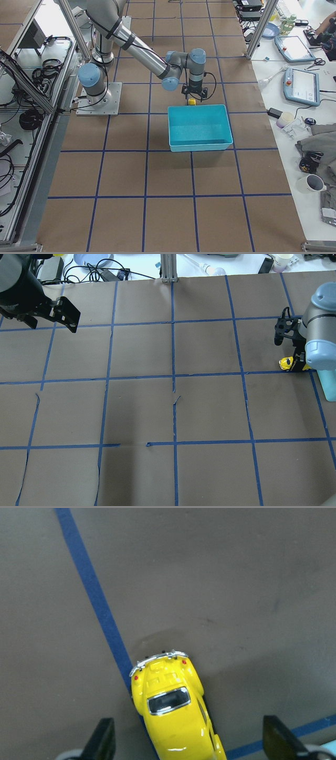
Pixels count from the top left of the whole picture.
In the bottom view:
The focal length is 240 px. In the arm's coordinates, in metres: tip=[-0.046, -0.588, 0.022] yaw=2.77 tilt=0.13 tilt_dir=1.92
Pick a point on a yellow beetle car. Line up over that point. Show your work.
Yellow beetle car: pixel (173, 718)
Where the gripper would land: (187, 721)
Offset right in the image ≈ -0.010 m
Offset up in the image ≈ 0.013 m
Image right, in the arm's axes = (cos(yaw), sin(yaw)) = (cos(2.77), sin(2.77)) = (-0.932, 0.363)
Image up, in the arm's axes = (-sin(yaw), cos(yaw)) = (-0.363, -0.932)
Move = offset right × image right + offset up × image up = -0.010 × (-0.932, 0.363) + 0.013 × (-0.363, -0.932) = (0.005, -0.016) m
Target = tip + move = (-0.046, -0.588) + (0.005, -0.016) = (-0.041, -0.604) m
Length of the move = √(0.005² + (-0.016)²) = 0.017 m
Already lined up (within 0.02 m)? 0.017 < 0.02, so yes
